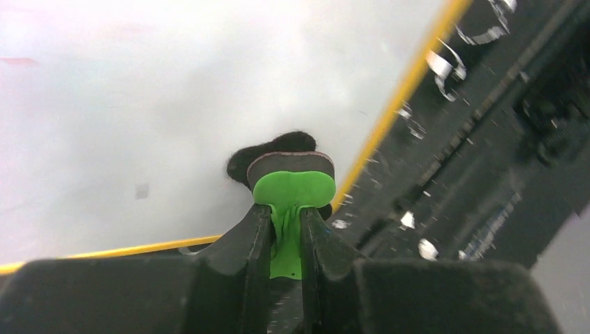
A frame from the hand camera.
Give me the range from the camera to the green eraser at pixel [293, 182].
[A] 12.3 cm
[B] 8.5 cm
[A]
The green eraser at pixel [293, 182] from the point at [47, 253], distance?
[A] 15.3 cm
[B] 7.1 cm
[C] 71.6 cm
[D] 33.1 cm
[A]
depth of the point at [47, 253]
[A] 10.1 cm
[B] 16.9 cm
[B]
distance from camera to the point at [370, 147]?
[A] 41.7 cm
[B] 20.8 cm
[B]
